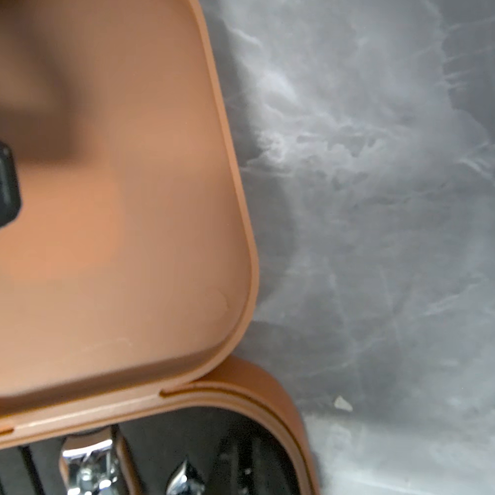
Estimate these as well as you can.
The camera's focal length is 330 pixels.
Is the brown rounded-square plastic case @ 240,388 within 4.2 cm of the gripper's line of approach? yes
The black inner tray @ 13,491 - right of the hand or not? no
